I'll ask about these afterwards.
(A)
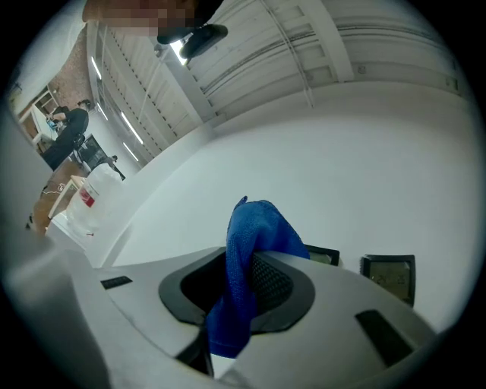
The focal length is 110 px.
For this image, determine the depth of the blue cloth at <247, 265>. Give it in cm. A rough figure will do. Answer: 9 cm
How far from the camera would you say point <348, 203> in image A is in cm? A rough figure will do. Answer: 16 cm
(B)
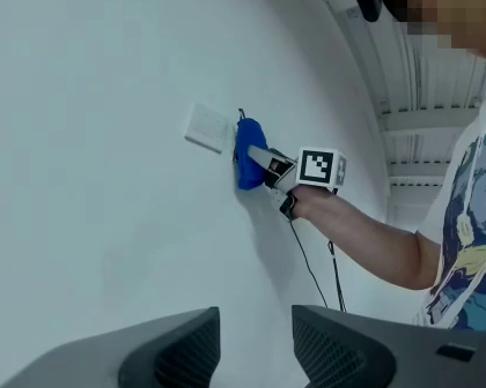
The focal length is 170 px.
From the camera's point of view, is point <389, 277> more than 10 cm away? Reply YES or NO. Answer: YES
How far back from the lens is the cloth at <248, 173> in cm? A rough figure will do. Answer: 38 cm
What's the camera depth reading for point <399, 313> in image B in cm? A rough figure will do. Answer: 168 cm
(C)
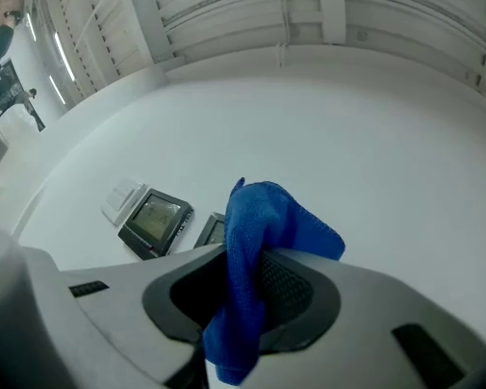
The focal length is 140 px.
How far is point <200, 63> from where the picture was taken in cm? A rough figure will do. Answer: 97 cm
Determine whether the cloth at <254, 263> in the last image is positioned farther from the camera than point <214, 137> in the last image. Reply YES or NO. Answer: NO
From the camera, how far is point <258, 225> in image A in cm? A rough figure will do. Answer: 10 cm
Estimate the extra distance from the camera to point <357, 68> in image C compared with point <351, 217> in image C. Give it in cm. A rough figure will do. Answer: 41 cm
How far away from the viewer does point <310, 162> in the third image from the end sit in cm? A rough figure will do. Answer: 29 cm
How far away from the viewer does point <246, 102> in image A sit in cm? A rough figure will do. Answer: 142 cm
